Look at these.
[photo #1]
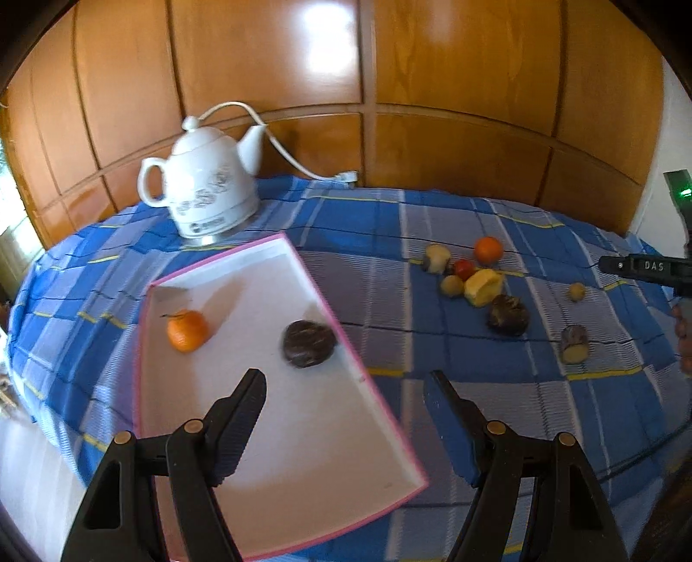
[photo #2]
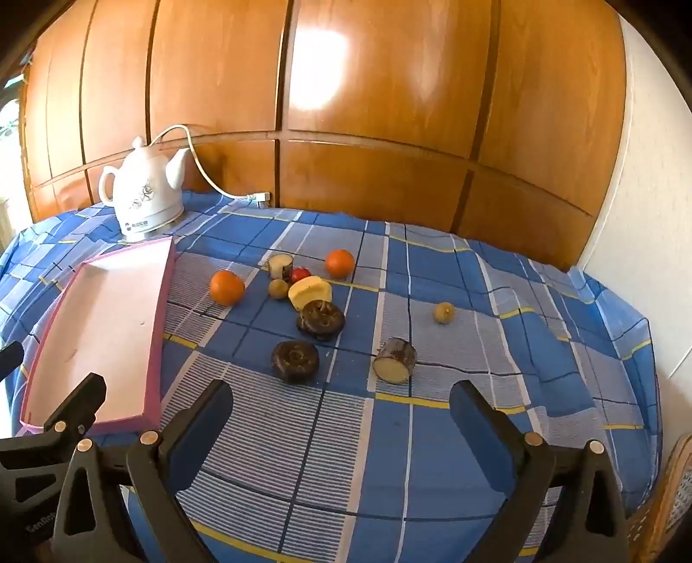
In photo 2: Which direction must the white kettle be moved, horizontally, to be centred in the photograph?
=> Right.
